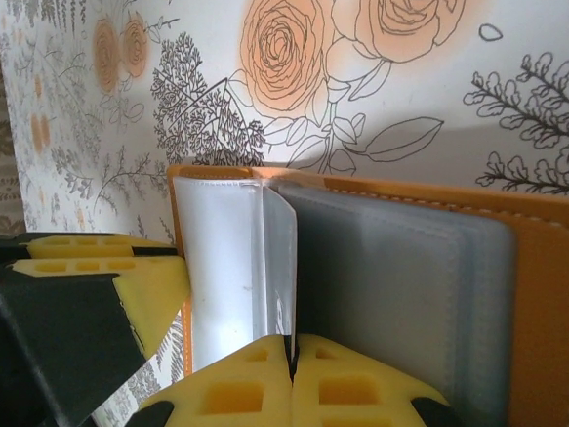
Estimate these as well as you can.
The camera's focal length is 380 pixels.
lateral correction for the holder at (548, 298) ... Right.
